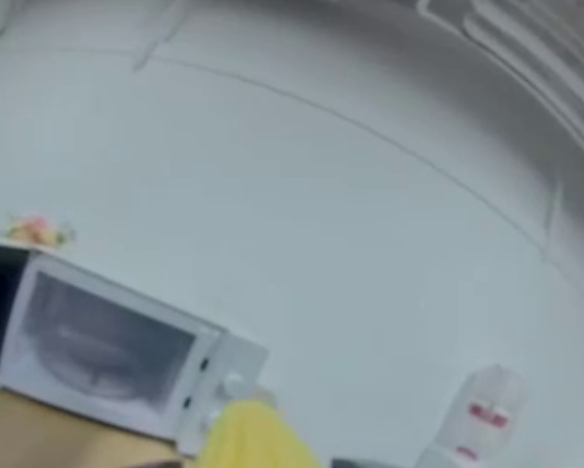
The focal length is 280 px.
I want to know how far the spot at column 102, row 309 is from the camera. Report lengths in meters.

Looking through the camera, the spot at column 102, row 309 is about 0.563m away.

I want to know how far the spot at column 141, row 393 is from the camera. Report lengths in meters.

Looking through the camera, the spot at column 141, row 393 is about 0.427m away.

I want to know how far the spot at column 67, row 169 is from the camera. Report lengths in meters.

Looking through the camera, the spot at column 67, row 169 is about 1.242m away.

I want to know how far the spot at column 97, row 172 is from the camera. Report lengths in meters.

Looking through the camera, the spot at column 97, row 172 is about 1.252m away.

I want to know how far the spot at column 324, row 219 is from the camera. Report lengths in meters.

Looking through the camera, the spot at column 324, row 219 is about 1.311m away.

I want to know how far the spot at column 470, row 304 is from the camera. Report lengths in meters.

Looking through the camera, the spot at column 470, row 304 is about 1.308m away.

